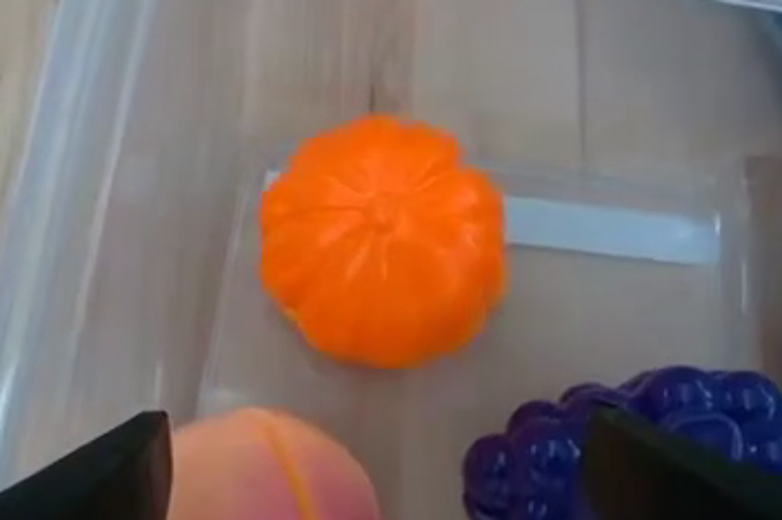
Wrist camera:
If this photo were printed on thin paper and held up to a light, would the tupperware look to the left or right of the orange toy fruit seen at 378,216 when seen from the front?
Right.

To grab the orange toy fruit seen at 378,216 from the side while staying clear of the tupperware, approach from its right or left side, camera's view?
Left.

